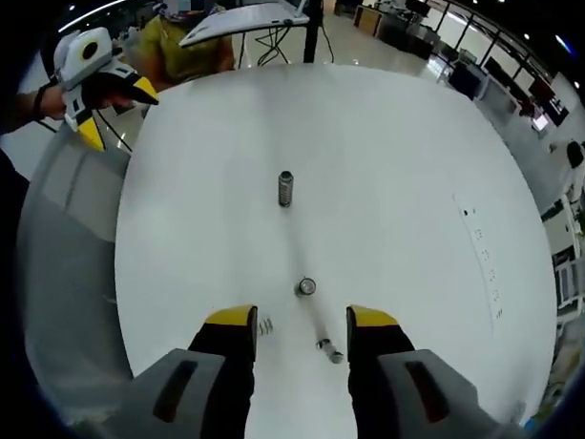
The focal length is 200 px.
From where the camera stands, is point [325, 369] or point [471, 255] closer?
point [325, 369]
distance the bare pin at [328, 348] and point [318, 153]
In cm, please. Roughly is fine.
26 cm
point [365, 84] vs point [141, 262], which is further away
point [365, 84]
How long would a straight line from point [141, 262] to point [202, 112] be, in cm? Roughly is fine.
29 cm
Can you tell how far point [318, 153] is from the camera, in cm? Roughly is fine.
29 cm
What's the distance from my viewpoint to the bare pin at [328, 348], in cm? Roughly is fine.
18 cm
